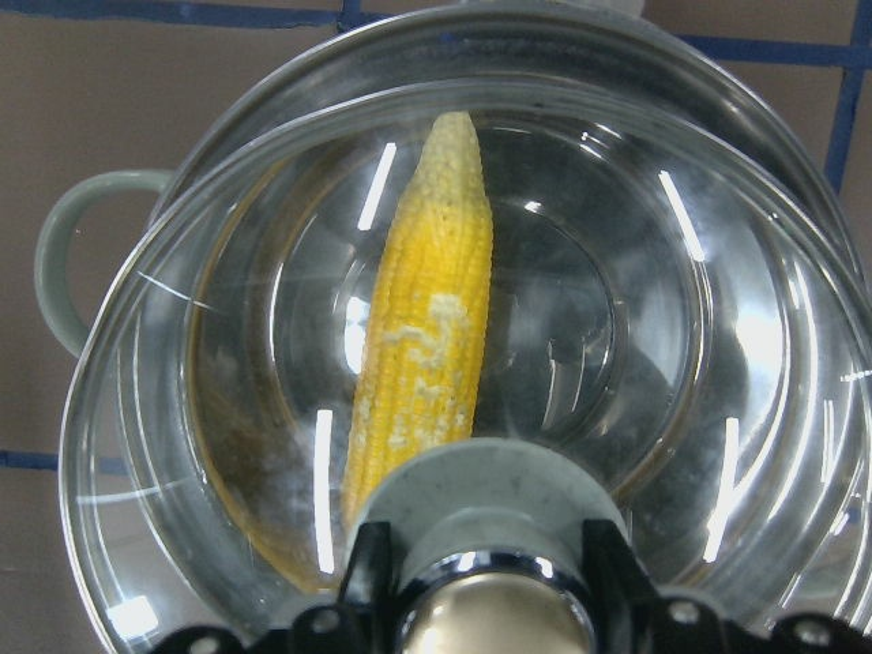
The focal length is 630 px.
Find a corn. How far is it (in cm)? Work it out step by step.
Position in the image: (416, 391)
Endpoints: (370, 312), (483, 330)
Size in pixels = sqrt((483 - 370)^2 + (330 - 312)^2) = 114 px
True size: about 4.4 cm
Depth = focal length * true size / size in pixels = 630 * 4.4 / 114 = 24.3 cm
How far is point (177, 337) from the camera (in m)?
0.20
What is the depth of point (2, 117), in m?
0.31
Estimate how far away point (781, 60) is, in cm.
29.5
